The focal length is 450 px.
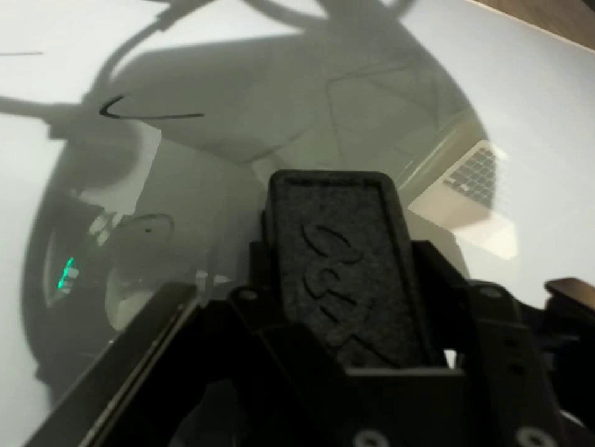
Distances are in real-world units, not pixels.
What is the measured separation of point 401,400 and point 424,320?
56 mm

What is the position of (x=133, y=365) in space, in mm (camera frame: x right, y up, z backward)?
(-34, -29, -92)

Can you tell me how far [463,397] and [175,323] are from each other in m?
0.064

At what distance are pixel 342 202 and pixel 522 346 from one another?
8.3 centimetres

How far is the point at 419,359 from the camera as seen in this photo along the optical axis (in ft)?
0.442

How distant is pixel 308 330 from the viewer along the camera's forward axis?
101mm

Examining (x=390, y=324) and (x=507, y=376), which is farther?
(x=390, y=324)

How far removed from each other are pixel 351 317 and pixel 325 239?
0.030m

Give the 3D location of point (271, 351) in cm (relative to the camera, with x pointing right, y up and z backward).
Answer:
(-0.5, -2.6, -9.2)

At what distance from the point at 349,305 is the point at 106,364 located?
74mm

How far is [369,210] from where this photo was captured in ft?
0.555

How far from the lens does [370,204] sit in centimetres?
17.1

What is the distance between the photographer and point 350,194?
0.567 feet

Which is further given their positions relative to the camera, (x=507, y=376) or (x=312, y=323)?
(x=312, y=323)

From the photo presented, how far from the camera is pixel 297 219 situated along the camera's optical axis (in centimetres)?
16.0

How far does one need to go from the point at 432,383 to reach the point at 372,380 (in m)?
0.012

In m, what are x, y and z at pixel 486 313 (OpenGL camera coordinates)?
(0.047, -0.022, -0.118)

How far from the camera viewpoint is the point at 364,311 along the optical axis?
0.461ft

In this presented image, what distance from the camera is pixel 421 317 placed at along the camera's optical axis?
142 mm

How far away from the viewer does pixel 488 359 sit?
0.094m
